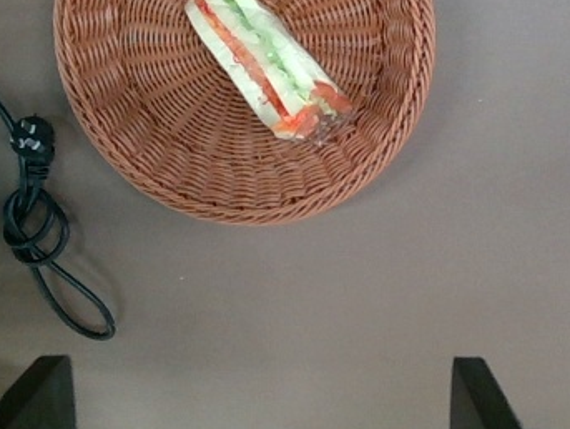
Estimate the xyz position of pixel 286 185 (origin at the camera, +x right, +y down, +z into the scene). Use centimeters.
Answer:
(0.2, -2.5, 54.3)

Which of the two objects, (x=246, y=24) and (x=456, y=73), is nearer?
(x=246, y=24)

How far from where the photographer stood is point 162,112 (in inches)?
21.83

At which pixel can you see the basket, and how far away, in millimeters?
(120,112), 539 millimeters

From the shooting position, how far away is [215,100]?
1.792 ft

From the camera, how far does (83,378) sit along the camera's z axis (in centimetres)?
67.4

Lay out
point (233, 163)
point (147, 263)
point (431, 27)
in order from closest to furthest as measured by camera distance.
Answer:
point (431, 27) < point (233, 163) < point (147, 263)

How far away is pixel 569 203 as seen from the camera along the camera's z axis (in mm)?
559

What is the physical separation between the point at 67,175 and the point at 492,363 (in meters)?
0.44

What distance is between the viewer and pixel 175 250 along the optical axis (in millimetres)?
611

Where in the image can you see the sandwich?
(266, 59)

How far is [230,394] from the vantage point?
0.67 metres

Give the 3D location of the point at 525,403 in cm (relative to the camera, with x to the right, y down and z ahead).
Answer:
(23.8, 18.5, 63.9)

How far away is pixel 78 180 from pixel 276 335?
23.6cm

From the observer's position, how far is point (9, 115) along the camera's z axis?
575 millimetres

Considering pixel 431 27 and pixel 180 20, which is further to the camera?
pixel 180 20

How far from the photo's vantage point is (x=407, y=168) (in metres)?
0.56

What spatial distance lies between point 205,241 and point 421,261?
0.20 m

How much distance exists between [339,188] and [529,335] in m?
0.25
